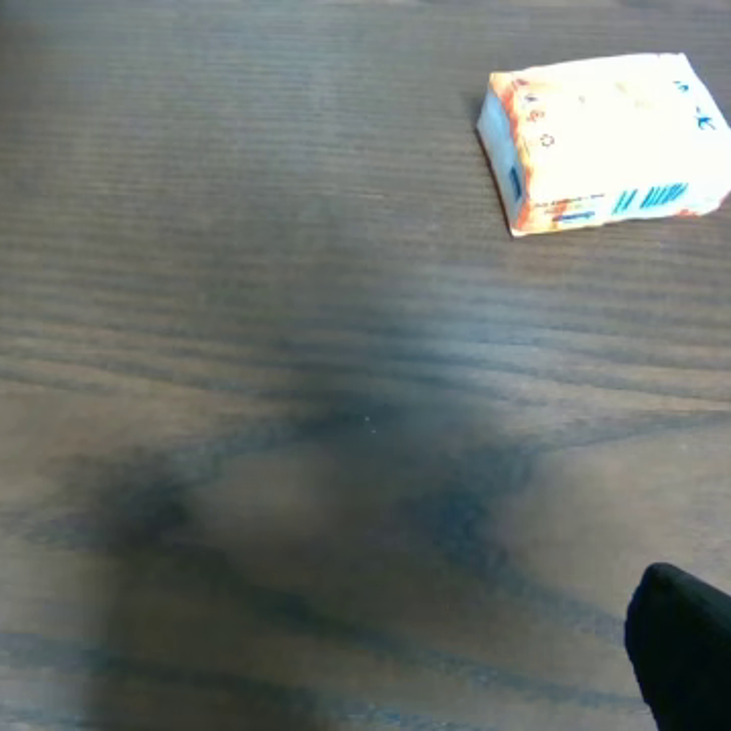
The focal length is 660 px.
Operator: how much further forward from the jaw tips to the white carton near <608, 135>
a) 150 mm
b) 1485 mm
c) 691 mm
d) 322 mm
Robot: a
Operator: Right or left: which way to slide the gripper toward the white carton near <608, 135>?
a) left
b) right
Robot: b
